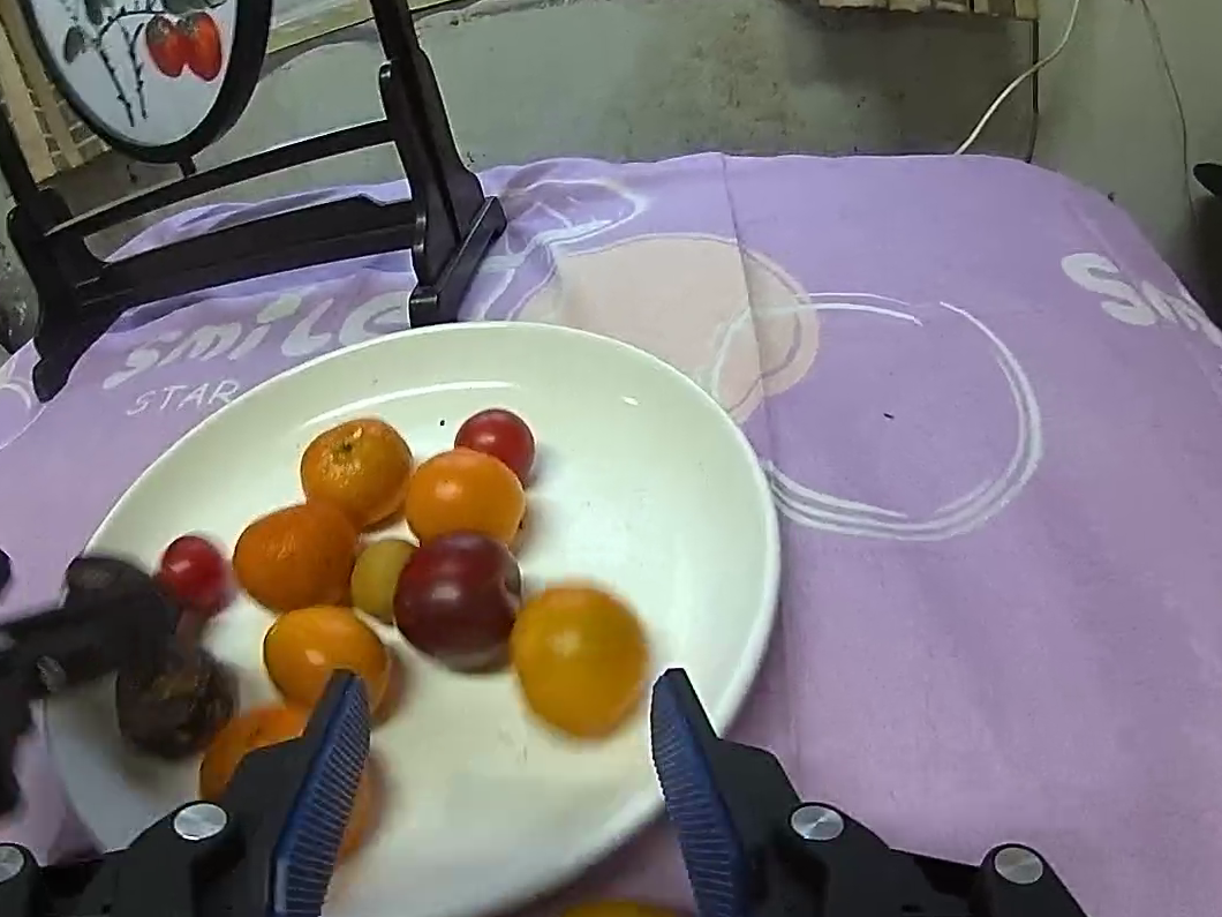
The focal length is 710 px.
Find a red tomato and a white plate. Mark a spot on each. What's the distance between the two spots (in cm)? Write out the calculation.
Red tomato: pixel (492, 431), depth ≈ 25.6 cm
White plate: pixel (646, 498), depth ≈ 24.4 cm
Offset in the image plane ≈ 5.9 cm
Depth offset = 25.6 − 24.4 = 1.2 cm
Total distance = √(offset in the image plane² + depth offset²) = √(5.9² + 1.2²) = 6.0 cm
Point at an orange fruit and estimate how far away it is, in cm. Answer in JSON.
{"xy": [293, 556], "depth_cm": 22.3}
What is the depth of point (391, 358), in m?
0.316
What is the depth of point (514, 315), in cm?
36.7
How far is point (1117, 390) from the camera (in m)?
0.218
